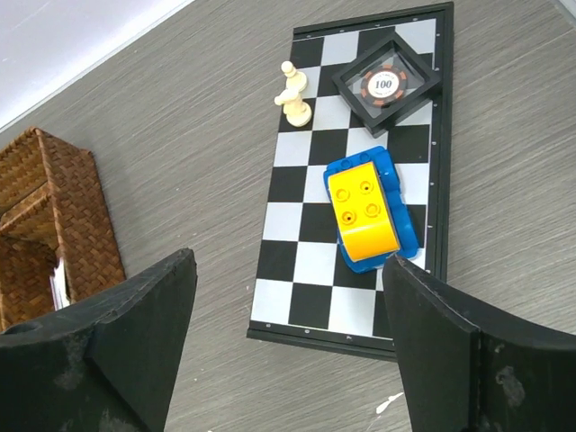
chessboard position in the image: 310,271
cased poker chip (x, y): 385,83
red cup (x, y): Red cup not found.
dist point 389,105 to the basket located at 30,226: 16.6 inches.
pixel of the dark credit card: Not in frame.
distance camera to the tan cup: No tan cup in view.
